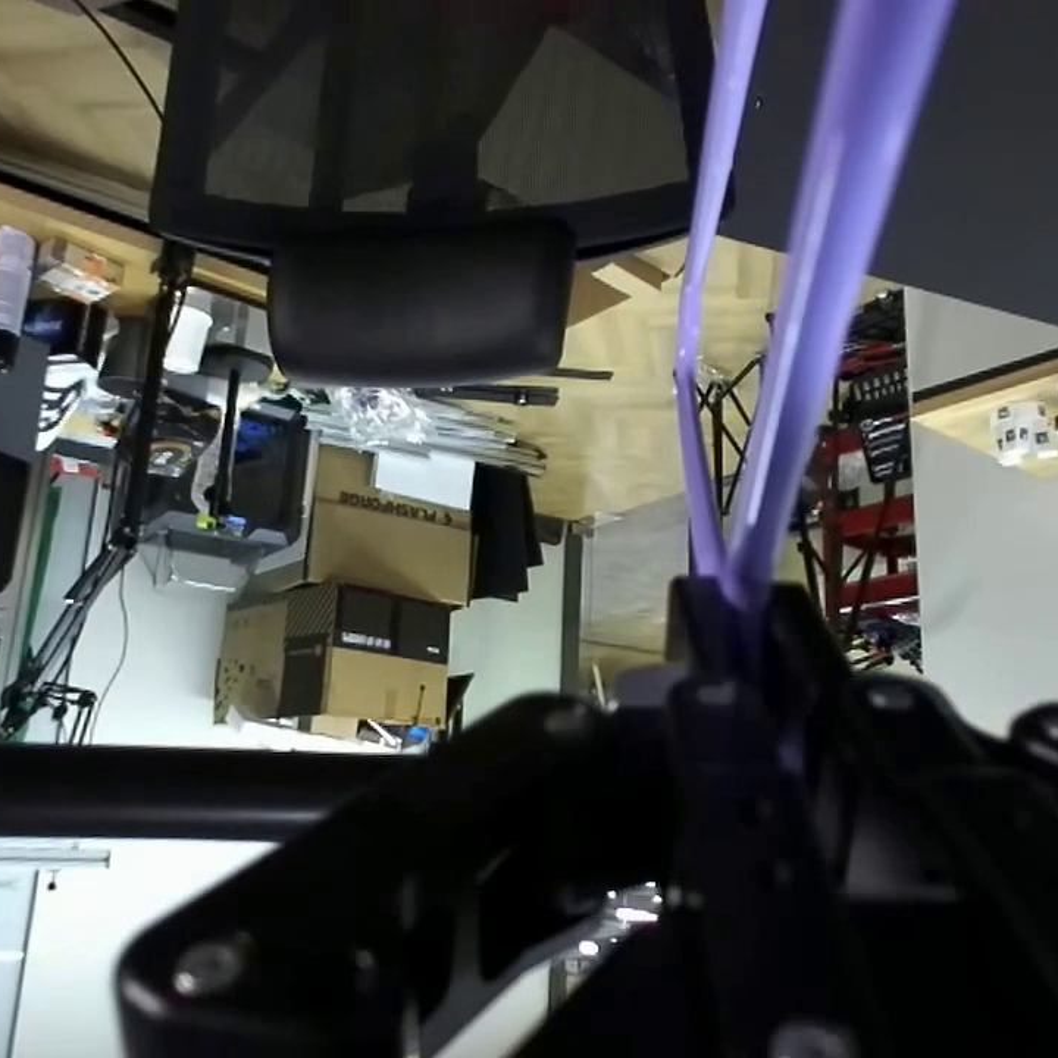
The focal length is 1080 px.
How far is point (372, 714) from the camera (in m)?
3.705
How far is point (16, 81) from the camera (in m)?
2.249
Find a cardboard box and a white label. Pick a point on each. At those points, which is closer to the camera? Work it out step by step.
Cardboard box: at (338, 648), depth ≈ 365.5 cm
White label: at (11, 247), depth ≈ 132.9 cm
Depths: 132.9 < 365.5
Answer: white label
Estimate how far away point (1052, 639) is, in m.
2.211
